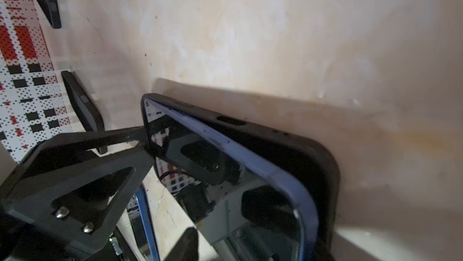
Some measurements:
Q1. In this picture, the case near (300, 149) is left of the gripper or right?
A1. right

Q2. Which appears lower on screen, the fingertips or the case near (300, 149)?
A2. the fingertips

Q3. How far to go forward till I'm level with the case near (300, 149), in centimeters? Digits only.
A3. 0.5

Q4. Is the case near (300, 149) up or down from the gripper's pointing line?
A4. up

